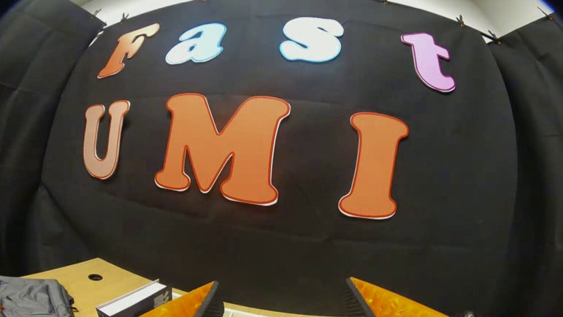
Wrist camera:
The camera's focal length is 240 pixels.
what depth is the spot at (x=374, y=242) at
About 21.4 inches.

depth from camera for the spot at (x=355, y=31)
About 24.0 inches.

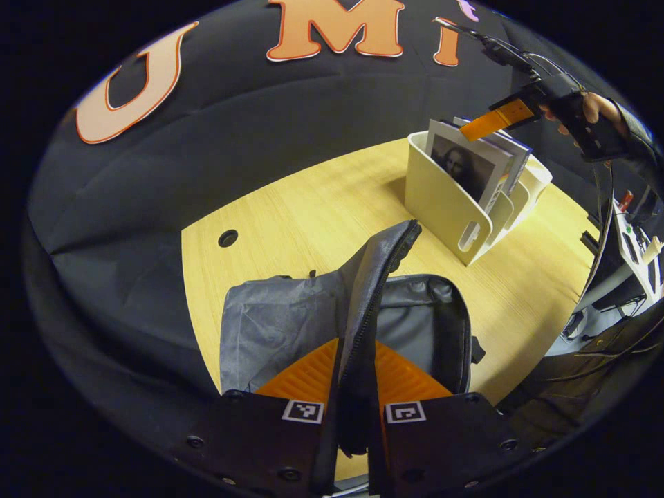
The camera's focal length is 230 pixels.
what depth is the cream bookshelf near (x=446, y=204) at
About 13.9 inches.

depth from camera for the wooden table near (x=297, y=207)
About 20.9 inches.

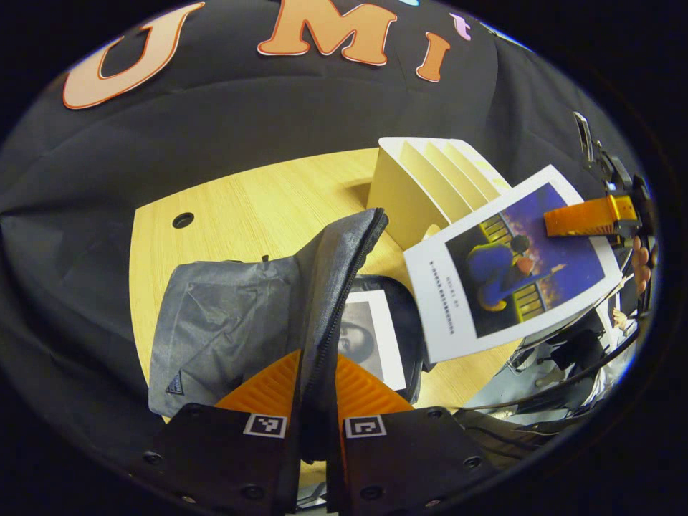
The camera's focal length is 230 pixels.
what depth is the book near (x=368, y=337) at
About 12.3 inches.

depth from camera for the schoolbag near (x=227, y=322)
About 11.0 inches.

